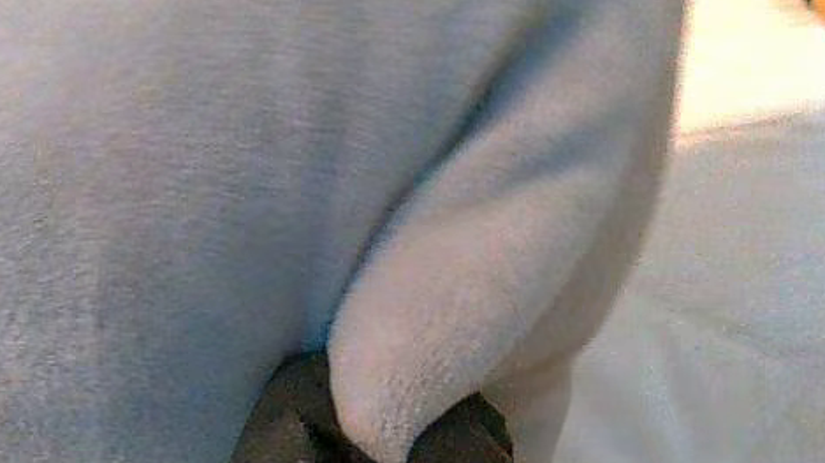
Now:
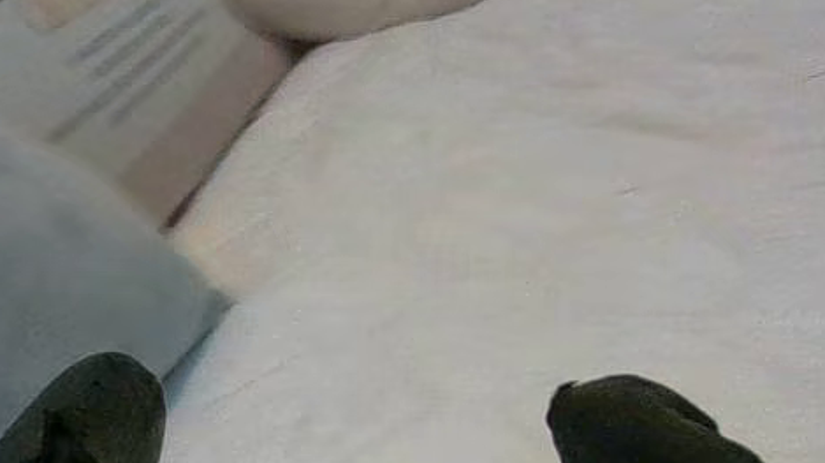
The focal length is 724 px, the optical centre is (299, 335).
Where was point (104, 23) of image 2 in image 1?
out of view
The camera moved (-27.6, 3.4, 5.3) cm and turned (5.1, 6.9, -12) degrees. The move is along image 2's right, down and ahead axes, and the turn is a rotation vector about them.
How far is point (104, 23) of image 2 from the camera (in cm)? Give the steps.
In image 1: out of view, so can't triangulate
Depth ≈ 72.2 cm
